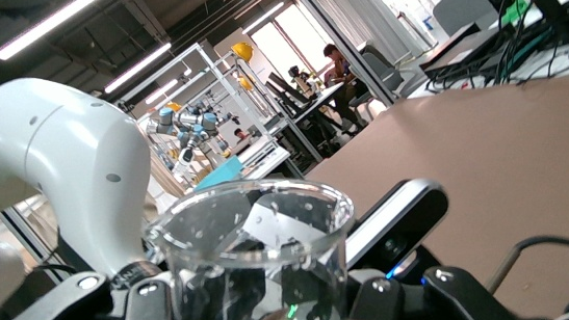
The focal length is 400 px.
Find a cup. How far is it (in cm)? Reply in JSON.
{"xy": [235, 296], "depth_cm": 9.5}
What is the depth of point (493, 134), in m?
0.67
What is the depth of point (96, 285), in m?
0.10
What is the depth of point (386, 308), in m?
0.10
